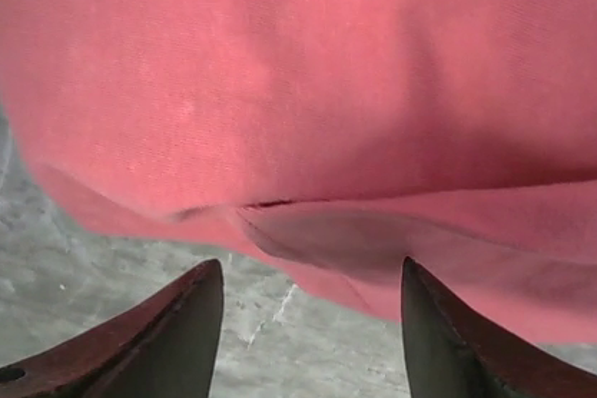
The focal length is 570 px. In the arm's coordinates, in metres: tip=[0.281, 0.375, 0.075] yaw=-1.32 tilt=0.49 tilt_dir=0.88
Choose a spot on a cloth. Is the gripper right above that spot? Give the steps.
Cloth: pixel (494, 72)
Where the gripper would land: (323, 252)
Offset right in the image ≈ 0.040 m
Offset up in the image ≈ 0.050 m
Image right, in the arm's axes = (cos(yaw), sin(yaw)) = (cos(-1.32), sin(-1.32)) = (0.248, -0.969)
Image up, in the arm's axes = (-sin(yaw), cos(yaw)) = (0.969, 0.248)
Move = offset right × image right + offset up × image up = 0.040 × (0.248, -0.969) + 0.050 × (0.969, 0.248) = (0.058, -0.026) m
Target = tip + move = (0.281, 0.375) + (0.058, -0.026) = (0.339, 0.349) m
Distance to move = √(0.058² + (-0.026)²) = 0.064 m
Lined up (within 0.02 m)? 0.064 ≥ 0.02, so no
